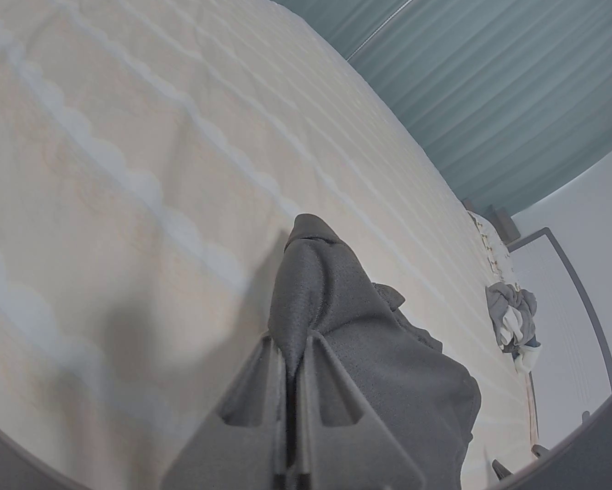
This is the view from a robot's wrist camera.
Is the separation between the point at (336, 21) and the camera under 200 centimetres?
yes
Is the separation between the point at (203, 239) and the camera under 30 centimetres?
yes
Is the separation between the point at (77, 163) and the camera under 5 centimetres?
no
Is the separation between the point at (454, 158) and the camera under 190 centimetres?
yes
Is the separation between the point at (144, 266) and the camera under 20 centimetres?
yes
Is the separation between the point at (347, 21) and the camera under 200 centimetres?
yes
